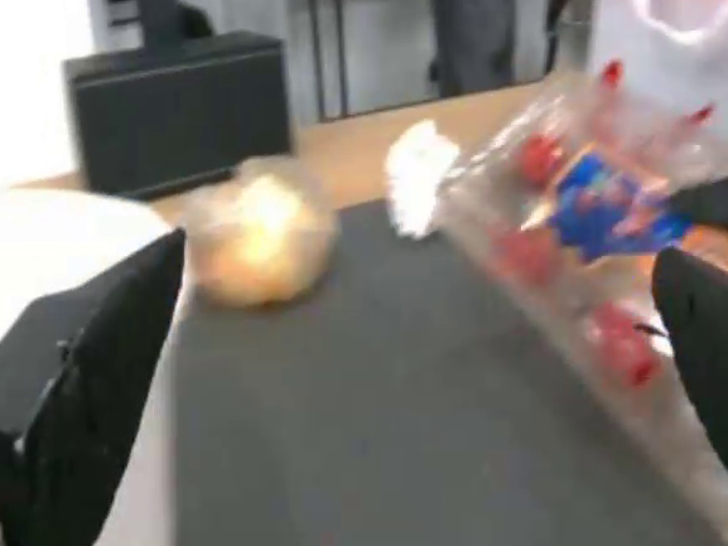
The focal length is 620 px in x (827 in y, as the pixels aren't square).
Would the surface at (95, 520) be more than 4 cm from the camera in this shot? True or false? True.
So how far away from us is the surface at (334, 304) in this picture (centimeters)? Estimated at 38.2 cm.
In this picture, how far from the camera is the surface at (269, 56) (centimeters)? 58.4 cm.
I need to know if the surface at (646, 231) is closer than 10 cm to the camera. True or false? False.
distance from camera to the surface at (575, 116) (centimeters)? The camera is 29.8 cm from the surface at (575, 116).
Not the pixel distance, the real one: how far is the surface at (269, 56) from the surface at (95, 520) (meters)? Approximately 0.526 m.
